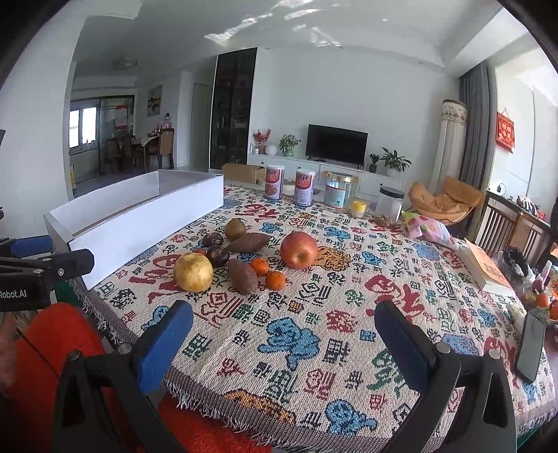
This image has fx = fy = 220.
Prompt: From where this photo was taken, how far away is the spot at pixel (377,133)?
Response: 2.56 m

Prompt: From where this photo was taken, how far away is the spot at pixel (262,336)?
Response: 0.25 m

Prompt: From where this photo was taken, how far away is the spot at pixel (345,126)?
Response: 2.69 m

